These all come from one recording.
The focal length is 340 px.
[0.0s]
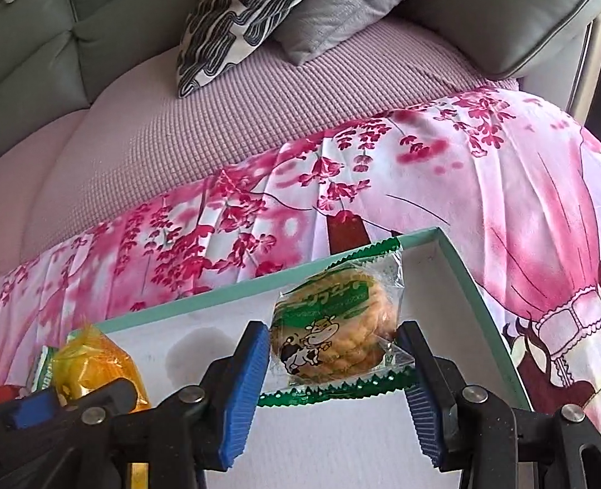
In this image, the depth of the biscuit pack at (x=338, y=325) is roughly 4 inches.
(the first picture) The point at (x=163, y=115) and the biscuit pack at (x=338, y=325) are 17 inches apart.
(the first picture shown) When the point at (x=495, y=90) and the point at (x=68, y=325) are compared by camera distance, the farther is the point at (x=495, y=90).
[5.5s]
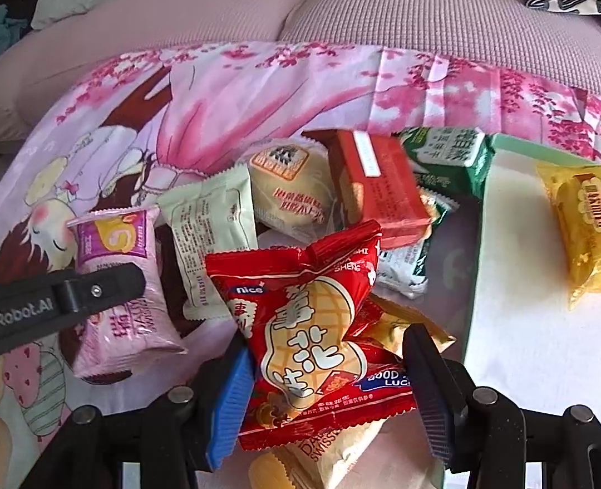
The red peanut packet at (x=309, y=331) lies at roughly 4 inches from the camera.
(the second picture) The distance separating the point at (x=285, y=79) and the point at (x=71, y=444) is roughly 13 inches.
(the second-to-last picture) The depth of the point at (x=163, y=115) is 17 inches.
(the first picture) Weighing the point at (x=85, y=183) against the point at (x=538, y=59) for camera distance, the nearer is the point at (x=538, y=59).
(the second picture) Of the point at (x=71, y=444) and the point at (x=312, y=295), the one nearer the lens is the point at (x=71, y=444).
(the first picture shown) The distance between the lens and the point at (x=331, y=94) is 14 inches.
